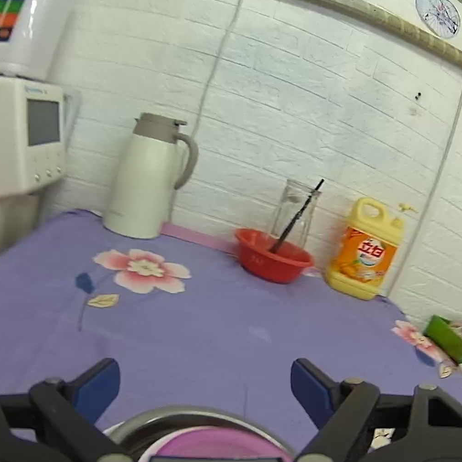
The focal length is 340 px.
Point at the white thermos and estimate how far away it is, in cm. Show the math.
Pixel: (147, 179)
Edge pixels: (116, 167), (176, 185)
Size in pixels = sqrt((176 - 116)^2 + (185 - 167)^2) = 63 px
Actual size: about 12.8 cm
Distance = focal length * actual size / size in pixels = 340 * 12.8 / 63 = 69.1 cm
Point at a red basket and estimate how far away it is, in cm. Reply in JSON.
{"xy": [272, 261], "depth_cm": 66.5}
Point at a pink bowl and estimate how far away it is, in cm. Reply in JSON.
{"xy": [215, 442], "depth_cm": 19.2}
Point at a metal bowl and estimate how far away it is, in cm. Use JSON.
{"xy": [160, 419], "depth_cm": 20.4}
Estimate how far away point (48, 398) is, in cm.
8.3
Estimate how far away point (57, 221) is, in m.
0.63
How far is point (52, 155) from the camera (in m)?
0.64
